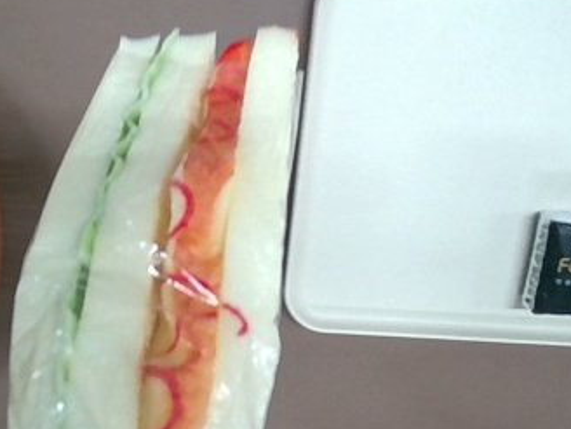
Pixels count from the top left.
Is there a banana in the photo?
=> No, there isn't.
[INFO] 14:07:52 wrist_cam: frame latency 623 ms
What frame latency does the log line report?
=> The log line reports a frame latency of 623 ms.
Roughly how far is the spot at (x=523, y=211) from the spot at (x=93, y=241) in the actual scene? Reply in plain English.
=> Measured in 3D, the distance from the spot at (x=523, y=211) to the spot at (x=93, y=241) is 44.6 cm.
I want to know how far the sandwich near (x=157, y=326) is from the spot at (x=167, y=211). Reply in plain English.
=> Going straight from the sandwich near (x=157, y=326) to the spot at (x=167, y=211) covers 2.6 cm.
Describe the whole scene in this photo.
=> A sandwich in clear wrapping, with green and orange-red fillings between pale bread slices, lies on a brownish-grey surface. To its right is a white tray with rounded corners. A small dark packet with partly visible lettering sits in the tray at the right edge of the photo.
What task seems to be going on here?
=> Possibly packing food items into a tray.
